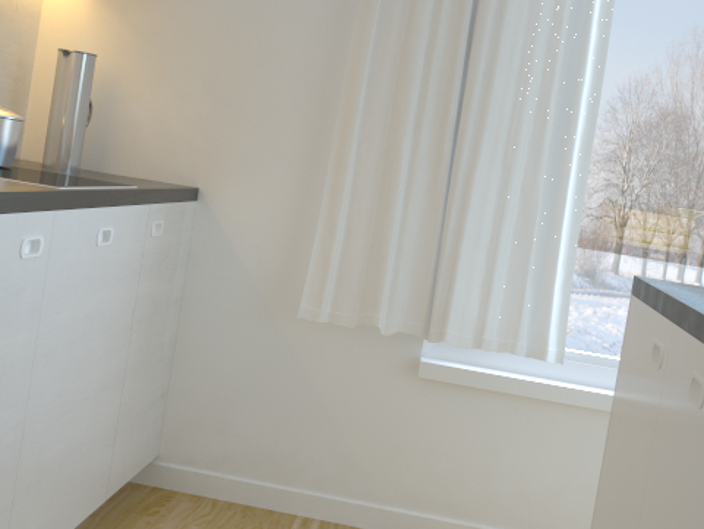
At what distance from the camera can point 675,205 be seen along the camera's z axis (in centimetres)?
397

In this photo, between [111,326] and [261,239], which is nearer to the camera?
[111,326]

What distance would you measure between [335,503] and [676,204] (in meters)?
1.37

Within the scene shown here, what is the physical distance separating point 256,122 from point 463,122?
637 mm

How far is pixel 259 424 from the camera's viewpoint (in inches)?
159

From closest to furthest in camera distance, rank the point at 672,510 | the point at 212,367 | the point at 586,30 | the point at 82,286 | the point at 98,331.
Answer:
the point at 672,510, the point at 82,286, the point at 98,331, the point at 586,30, the point at 212,367

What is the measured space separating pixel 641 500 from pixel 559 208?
5.25 ft

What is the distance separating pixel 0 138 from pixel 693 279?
2.10 metres

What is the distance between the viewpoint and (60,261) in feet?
8.88

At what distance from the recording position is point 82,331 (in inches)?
117

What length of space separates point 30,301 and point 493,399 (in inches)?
70.9

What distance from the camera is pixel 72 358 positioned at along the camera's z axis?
115 inches

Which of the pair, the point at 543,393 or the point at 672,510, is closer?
the point at 672,510

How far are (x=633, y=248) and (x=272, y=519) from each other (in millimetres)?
1360

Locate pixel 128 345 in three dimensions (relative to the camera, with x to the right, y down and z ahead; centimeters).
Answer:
(-60, 21, 343)

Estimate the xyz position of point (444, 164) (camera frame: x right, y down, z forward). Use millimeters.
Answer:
(269, -293, 3836)

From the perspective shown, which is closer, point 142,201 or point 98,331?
point 98,331

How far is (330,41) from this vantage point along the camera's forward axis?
394cm

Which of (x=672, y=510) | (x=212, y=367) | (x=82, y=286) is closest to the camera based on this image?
(x=672, y=510)

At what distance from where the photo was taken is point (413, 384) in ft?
13.1

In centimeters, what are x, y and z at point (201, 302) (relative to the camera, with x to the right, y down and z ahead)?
(-47, 12, 403)

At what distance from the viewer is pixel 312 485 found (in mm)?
4027

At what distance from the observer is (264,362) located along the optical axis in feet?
13.2
